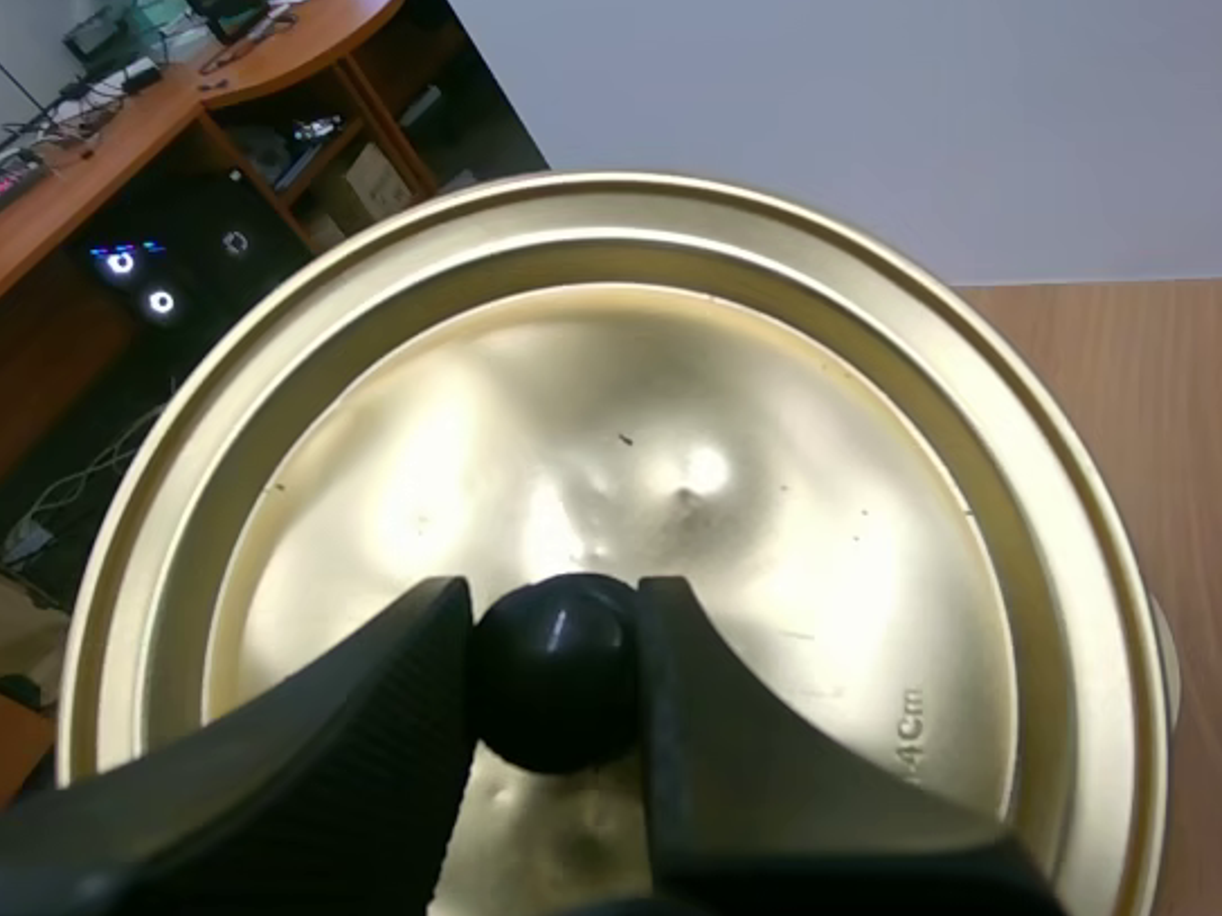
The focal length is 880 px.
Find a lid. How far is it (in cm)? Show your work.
Location: (626, 376)
Edges: (145, 445), (1145, 592)
Size in the image = √((1145 - 145)² + (592 - 445)²) = 1011 px
Physical size ≈ 15.5 cm
Distance = focal length × physical size / size in the image = 880 × 15.5 / 1011 = 13.5 cm
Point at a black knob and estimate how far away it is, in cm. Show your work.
Location: (552, 651)
Edges: (554, 577), (554, 773)
Size in the image = 773 - 577 = 196 px
Physical size ≈ 2.6 cm
Distance = focal length × physical size / size in the image = 880 × 2.6 / 196 = 11.7 cm
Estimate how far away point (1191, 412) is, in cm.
46.9
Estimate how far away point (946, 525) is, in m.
0.137
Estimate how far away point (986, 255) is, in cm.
57.5
